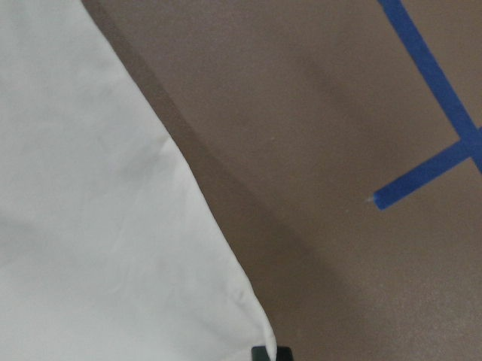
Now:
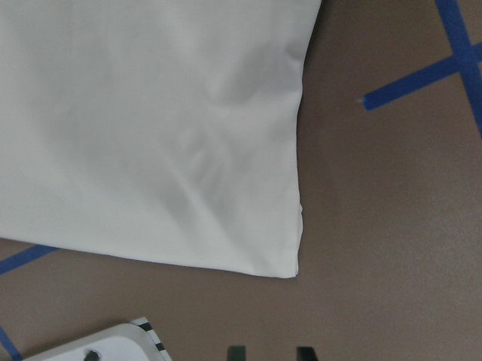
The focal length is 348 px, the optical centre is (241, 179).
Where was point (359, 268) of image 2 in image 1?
out of view
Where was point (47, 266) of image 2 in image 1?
out of view
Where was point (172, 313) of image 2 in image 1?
out of view
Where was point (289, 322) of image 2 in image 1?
out of view
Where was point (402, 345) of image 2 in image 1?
out of view
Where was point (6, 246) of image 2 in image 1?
out of view
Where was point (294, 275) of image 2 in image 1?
out of view
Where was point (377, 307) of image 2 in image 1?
out of view
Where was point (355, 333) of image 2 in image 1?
out of view
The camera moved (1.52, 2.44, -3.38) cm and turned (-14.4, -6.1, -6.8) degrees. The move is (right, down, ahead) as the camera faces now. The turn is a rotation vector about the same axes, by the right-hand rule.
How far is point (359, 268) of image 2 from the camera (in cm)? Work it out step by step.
In image 1: out of view, so can't triangulate
Depth by eye: about 23.1 cm
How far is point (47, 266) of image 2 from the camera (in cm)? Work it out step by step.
In image 1: out of view, so can't triangulate
Depth by eye: about 26.2 cm
